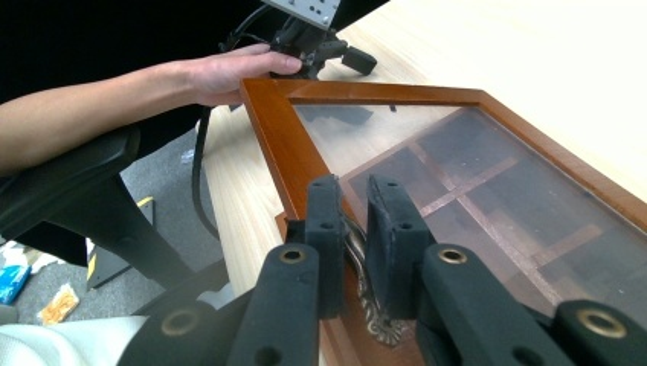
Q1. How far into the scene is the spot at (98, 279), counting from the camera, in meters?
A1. 1.383 m

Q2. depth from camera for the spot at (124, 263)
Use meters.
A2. 1.388 m

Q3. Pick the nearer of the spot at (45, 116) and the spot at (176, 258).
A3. the spot at (45, 116)

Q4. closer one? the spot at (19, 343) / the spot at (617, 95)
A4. the spot at (617, 95)

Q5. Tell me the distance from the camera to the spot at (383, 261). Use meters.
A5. 0.083 m

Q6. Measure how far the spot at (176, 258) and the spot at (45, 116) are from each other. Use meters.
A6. 0.282 m

